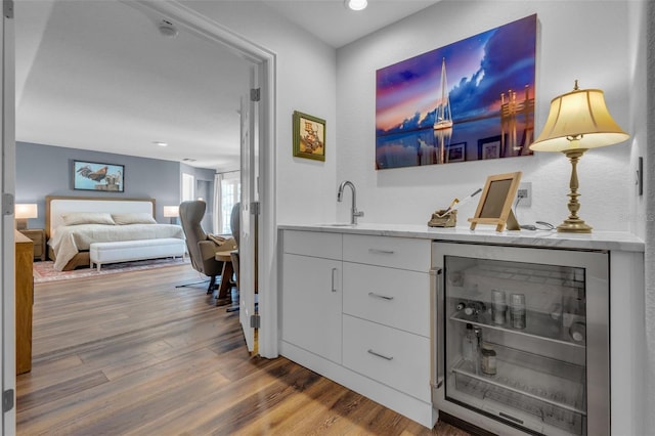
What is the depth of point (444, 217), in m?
1.678
